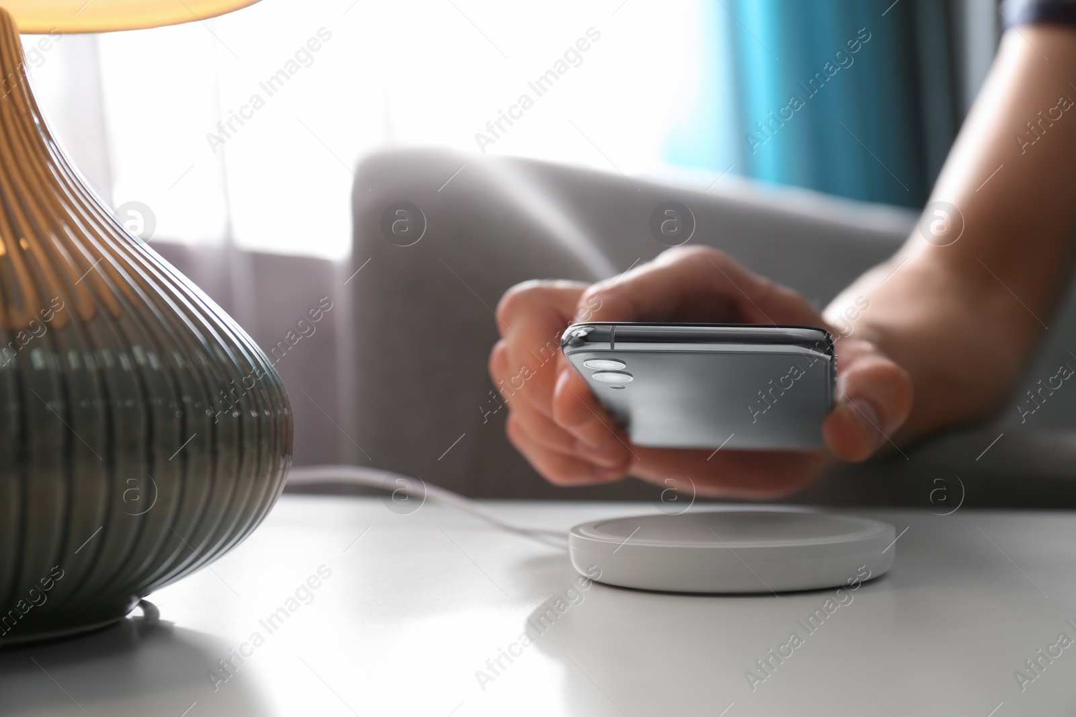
The smartphone at pixel (709, 382) is how far from the camera?
Options: 14.8cm | 132.9cm | 30.8cm | 64.0cm
Answer: 30.8cm
Work out how long the wireless charger at pixel (733, 552) is.
Options: 5.6cm | 9.0cm
Answer: 9.0cm
Please report the distance between the lens and the wireless charger at pixel (733, 552).
Options: 14.0cm | 29.5cm
Answer: 29.5cm
how far the wireless charger at pixel (733, 552) from the smartphone at pixel (709, 382)
Options: 7.1cm | 4.8cm
Answer: 4.8cm
